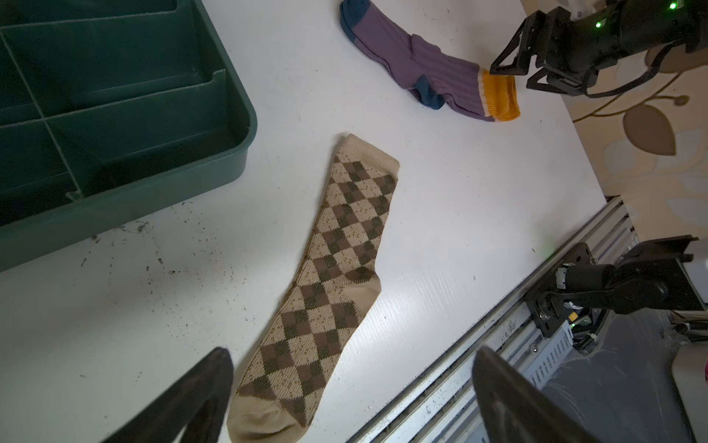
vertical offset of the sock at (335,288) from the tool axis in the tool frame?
Shift 8.9 centimeters down.

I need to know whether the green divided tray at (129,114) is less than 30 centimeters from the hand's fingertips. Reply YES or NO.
YES

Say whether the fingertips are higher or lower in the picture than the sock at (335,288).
In the picture, the fingertips appear lower than the sock at (335,288).

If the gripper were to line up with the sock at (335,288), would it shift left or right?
Left, I think.

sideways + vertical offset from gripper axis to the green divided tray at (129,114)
Move 16.4 centimeters left and 7.2 centimeters up.

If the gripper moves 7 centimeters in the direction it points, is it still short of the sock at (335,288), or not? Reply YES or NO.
YES

